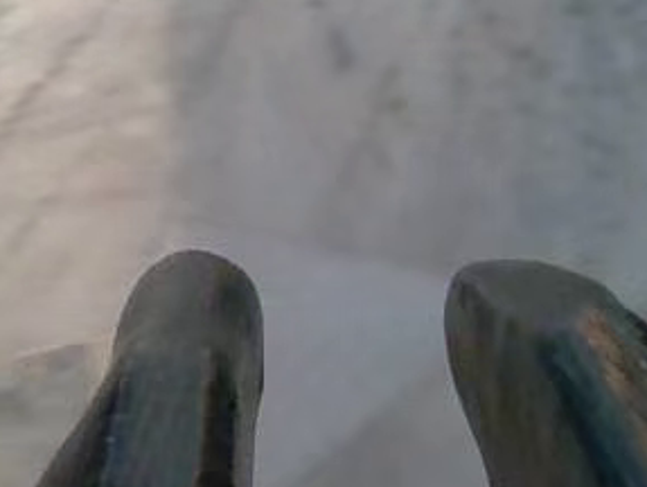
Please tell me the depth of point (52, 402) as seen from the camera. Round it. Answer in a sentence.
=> From the viewpoint of this photo, point (52, 402) is 26 in away.
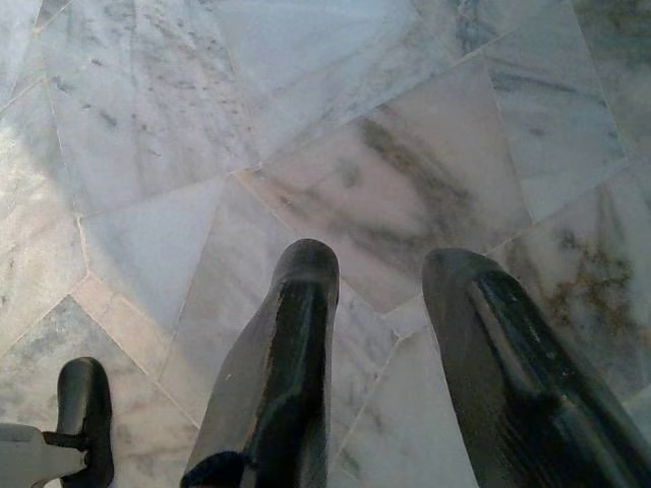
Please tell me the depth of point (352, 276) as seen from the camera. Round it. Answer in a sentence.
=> From the viewpoint of this photo, point (352, 276) is 26 in away.
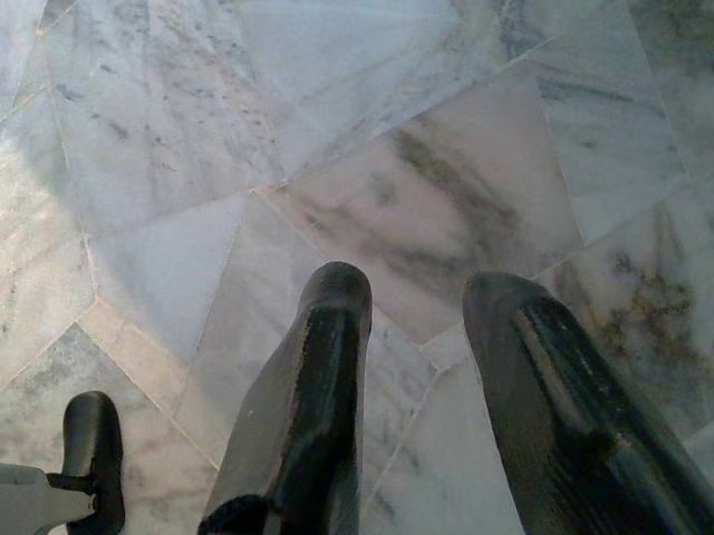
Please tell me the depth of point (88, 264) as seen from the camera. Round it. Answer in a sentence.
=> From the viewpoint of this photo, point (88, 264) is 26 in away.
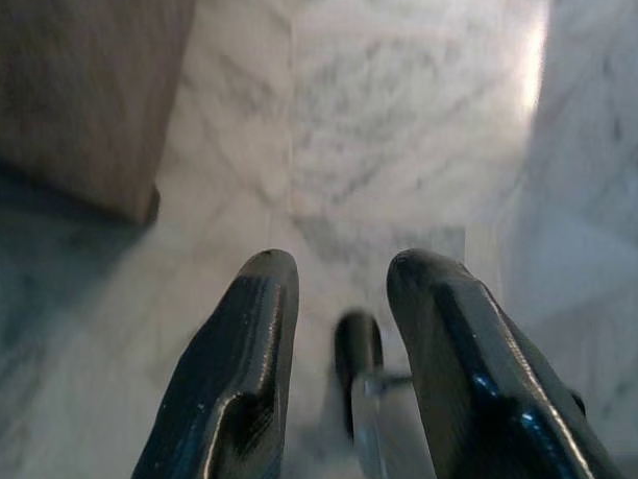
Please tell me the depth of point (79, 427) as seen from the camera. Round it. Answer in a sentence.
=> From the viewpoint of this photo, point (79, 427) is 25 in away.
